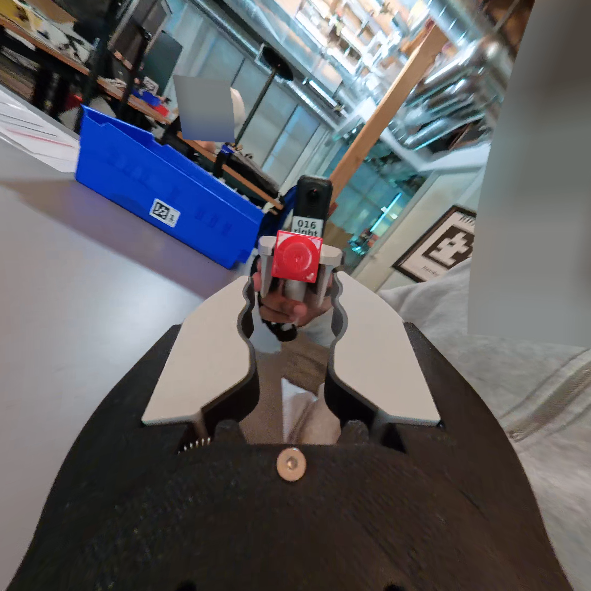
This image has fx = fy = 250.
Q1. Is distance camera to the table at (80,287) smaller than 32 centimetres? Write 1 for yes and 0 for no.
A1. 1

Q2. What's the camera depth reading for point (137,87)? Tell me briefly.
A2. Maybe 337.2 centimetres.

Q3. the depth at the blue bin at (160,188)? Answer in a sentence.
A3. The camera is 38.3 centimetres from the blue bin at (160,188).

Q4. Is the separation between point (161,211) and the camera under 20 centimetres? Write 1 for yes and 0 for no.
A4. 0

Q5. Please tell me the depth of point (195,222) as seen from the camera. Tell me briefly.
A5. Roughly 41.0 centimetres from the viewpoint.

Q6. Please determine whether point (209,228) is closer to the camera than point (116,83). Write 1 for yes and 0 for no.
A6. 1

